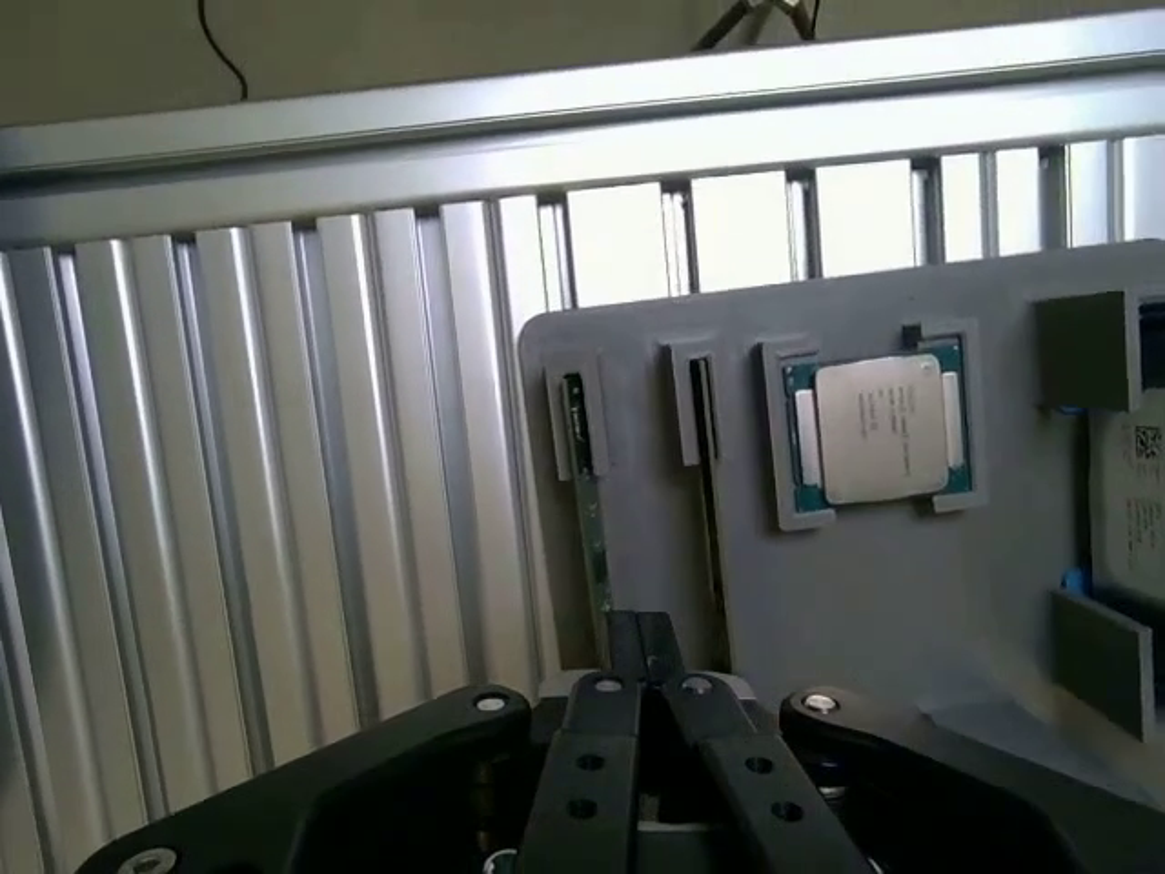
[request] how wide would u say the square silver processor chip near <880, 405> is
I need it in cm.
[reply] Approximately 3.7 centimeters.
